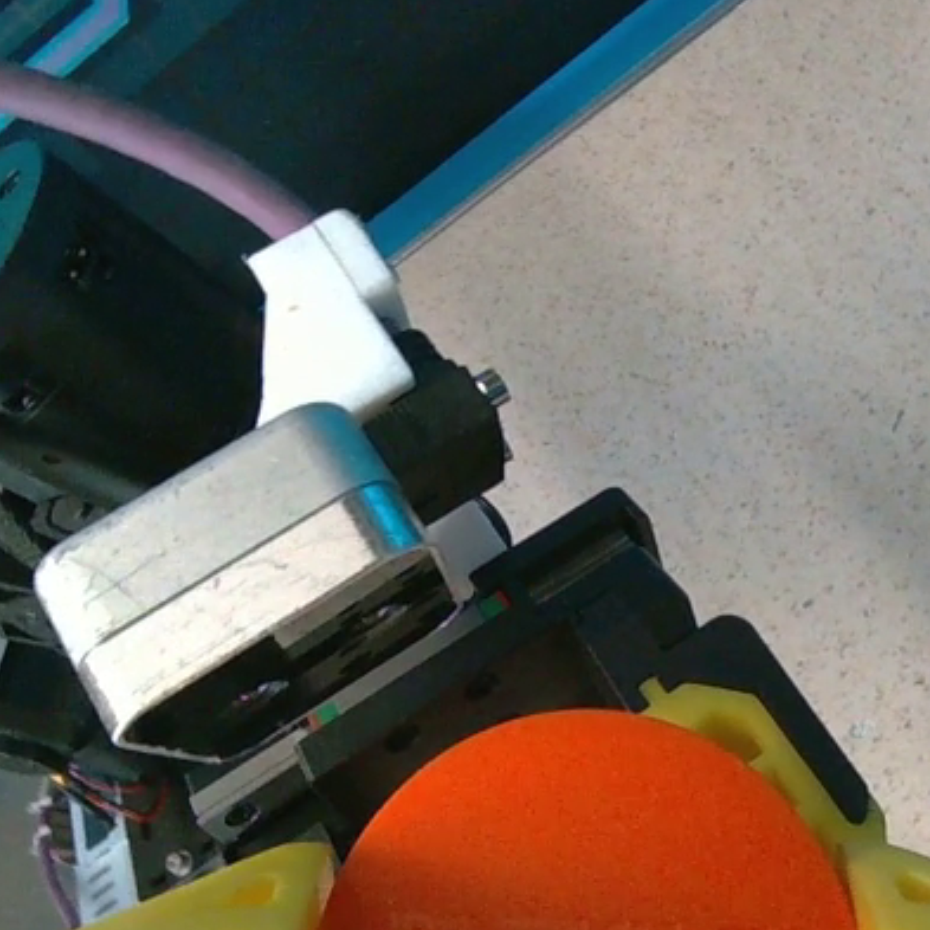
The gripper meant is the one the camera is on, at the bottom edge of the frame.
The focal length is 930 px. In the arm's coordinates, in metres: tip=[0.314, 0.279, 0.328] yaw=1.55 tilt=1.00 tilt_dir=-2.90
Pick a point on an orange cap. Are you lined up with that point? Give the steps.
Orange cap: pixel (585, 921)
Going straight down, the gripper lands at: (590, 897)
Offset right in the picture ~ 0.004 m
Offset up in the picture ~ -0.003 m
Picture right, in the arm's axes = (cos(yaw), sin(yaw)) = (cos(1.55), sin(1.55)) = (0.021, 1.000)
Picture up, in the arm's axes = (-sin(yaw), cos(yaw)) = (-1.000, 0.021)
Move = offset right * picture right + offset up * picture up = 0.004 * (0.021, 1.000) + (-0.003) * (-1.000, 0.021) = (0.003, 0.004) m
New position = tip + move = (0.314, 0.279) + (0.003, 0.004) = (0.317, 0.283) m
Length of the move = sqrt(0.003**2 + 0.004**2) = 0.005 m
Lined up (within 0.02 m)? 0.005 < 0.02, so yes
